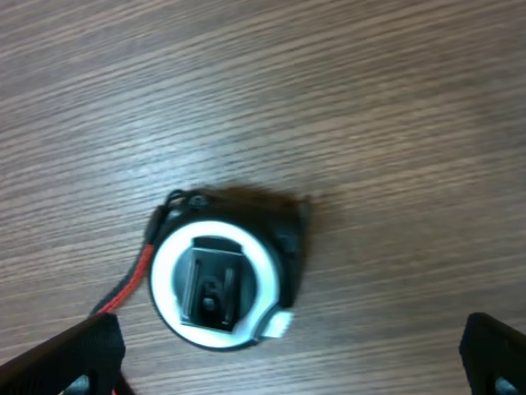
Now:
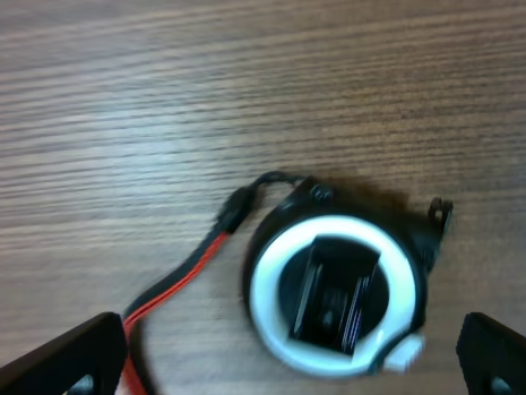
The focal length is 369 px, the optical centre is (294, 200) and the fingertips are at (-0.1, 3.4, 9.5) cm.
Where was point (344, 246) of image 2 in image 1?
[216, 244]
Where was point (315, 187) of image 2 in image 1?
[194, 198]
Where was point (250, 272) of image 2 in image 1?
[150, 273]
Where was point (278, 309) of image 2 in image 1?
[176, 301]
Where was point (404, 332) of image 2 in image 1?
[272, 308]
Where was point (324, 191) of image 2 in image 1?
[201, 201]
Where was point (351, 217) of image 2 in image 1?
[217, 220]
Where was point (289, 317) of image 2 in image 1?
[182, 307]
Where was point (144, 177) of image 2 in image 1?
[89, 207]
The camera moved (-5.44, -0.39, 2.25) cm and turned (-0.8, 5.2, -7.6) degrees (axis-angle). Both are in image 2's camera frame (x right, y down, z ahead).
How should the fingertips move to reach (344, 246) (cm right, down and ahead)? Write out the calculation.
In image 1: (216, 244)
Lens distortion: small
With the camera's turn undone = (216, 244) rotated by (0.8, -5.2, 7.6) degrees = (175, 227)
Disparity in x = 175 - 344 = -169 px
Pixels from centre = 175 - 294 = -119 px
Depth = (focal length * move right - pixels from centre * move ahead) / disparity = (369 * (-5.44) - (-119) * 2.25) / (-169) = (-2007.36 - (-267.75)) / (-169) = -1739.61 / (-169) = 10.3 cm
Right of the camera = (x - centre x) * depth / focal length = (344 - 294) * 10.3 / 369 = 1.4 cm
Down from the camera = (y - centre y) * depth / focal length = (246 - 200) * 10.3 / 369 = 1.3 cm
Offset = (right, down, depth) - fingertips = (1.4, 1.3, 10.3) - (-0.1, 3.4, 9.5) = (1.5, -2.1, 0.8) cm
Between the fingers? no
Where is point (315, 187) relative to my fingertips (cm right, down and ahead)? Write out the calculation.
In image 1: (194, 198)
Lens distortion: small
With the camera's turn undone = (194, 198) rotated by (0.8, -5.2, 7.6) degrees = (159, 177)
Disparity in x = 159 - 315 = -156 px
Pixels from centre = 159 - 294 = -135 px
Depth = (focal length * move right - pixels from centre * move ahead) / disparity = (369 * (-5.44) - (-135) * 2.25) / (-156) = (-2007.36 - (-303.75)) / (-156) = -1703.61 / (-156) = 10.9 cm
Right of the camera = (x - centre x) * depth / focal length = (315 - 294) * 10.9 / 369 = 0.6 cm
Down from the camera = (y - centre y) * depth / focal length = (187 - 200) * 10.9 / 369 = -0.4 cm
Offset = (right, down, depth) - fingertips = (0.6, -0.4, 10.9) - (-0.1, 3.4, 9.5) = (0.7, -3.8, 1.4) cm
Between the fingers? no
